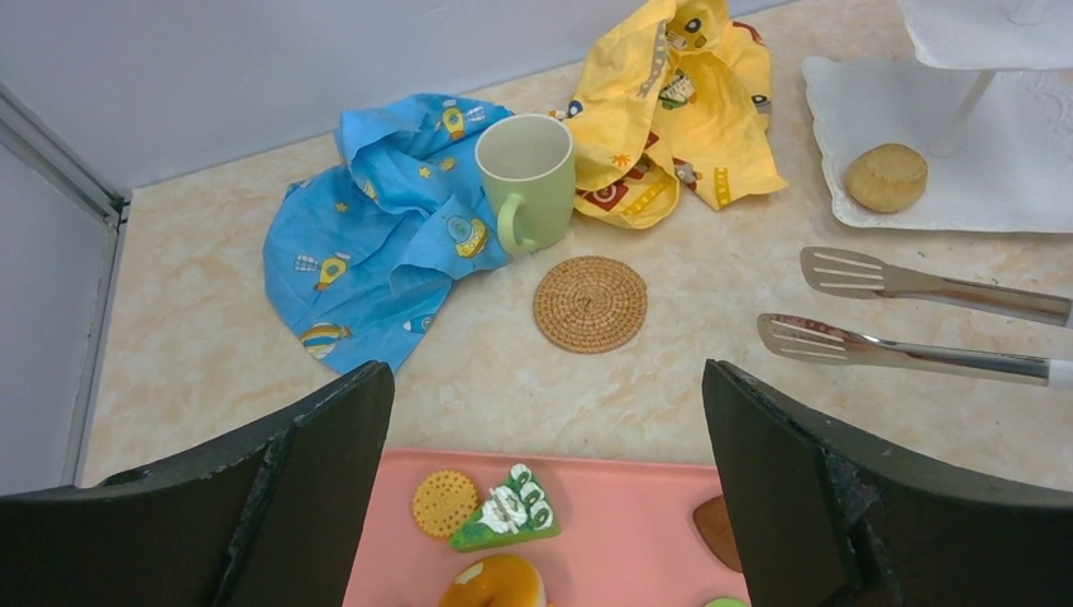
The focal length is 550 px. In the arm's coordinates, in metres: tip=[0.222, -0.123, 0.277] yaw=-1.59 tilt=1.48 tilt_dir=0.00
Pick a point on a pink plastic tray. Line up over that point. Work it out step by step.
Pink plastic tray: pixel (628, 557)
Where the gripper would land: (588, 557)
Error right in the image: about 0.026 m
Error up in the image: about 0.000 m
Image right, in the arm's axes = (cos(yaw), sin(yaw)) = (cos(-1.59), sin(-1.59)) = (-0.019, -1.000)
Image up, in the arm's axes = (-sin(yaw), cos(yaw)) = (1.000, -0.019)
Move = error right * image right + error up * image up = 0.026 * (-0.019, -1.000) + 0.000 * (1.000, -0.019) = (0.000, -0.026) m
New position = tip + move = (0.222, -0.123) + (0.000, -0.026) = (0.222, -0.149) m
Length of the move = sqrt(0.000^2 + (-0.026)^2) = 0.026 m
Lined up before moving (within 0.02 m)? 0.026 >= 0.02, so no
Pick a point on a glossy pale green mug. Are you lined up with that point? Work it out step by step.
Glossy pale green mug: pixel (527, 144)
Where the gripper would land: (588, 557)
Error right in the image: about -0.038 m
Error up in the image: about 0.319 m
Image right, in the arm's axes = (cos(yaw), sin(yaw)) = (cos(-1.59), sin(-1.59)) = (-0.019, -1.000)
Image up, in the arm's axes = (-sin(yaw), cos(yaw)) = (1.000, -0.019)
Move = error right * image right + error up * image up = -0.038 * (-0.019, -1.000) + 0.319 * (1.000, -0.019) = (0.320, 0.032) m
New position = tip + move = (0.222, -0.123) + (0.320, 0.032) = (0.542, -0.091) m
Length of the move = sqrt(0.320^2 + 0.032^2) = 0.322 m
Lined up (within 0.02 m)? 0.322 >= 0.02, so no
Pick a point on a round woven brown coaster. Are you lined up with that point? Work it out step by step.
Round woven brown coaster: pixel (590, 302)
Where the gripper would land: (588, 557)
Error right in the image: about 0.009 m
Error up in the image: about 0.203 m
Image right, in the arm's axes = (cos(yaw), sin(yaw)) = (cos(-1.59), sin(-1.59)) = (-0.019, -1.000)
Image up, in the arm's axes = (-sin(yaw), cos(yaw)) = (1.000, -0.019)
Move = error right * image right + error up * image up = 0.009 * (-0.019, -1.000) + 0.203 * (1.000, -0.019) = (0.203, -0.013) m
New position = tip + move = (0.222, -0.123) + (0.203, -0.013) = (0.425, -0.136) m
Length of the move = sqrt(0.203^2 + (-0.013)^2) = 0.203 m
Lined up (within 0.02 m)? 0.203 >= 0.02, so no
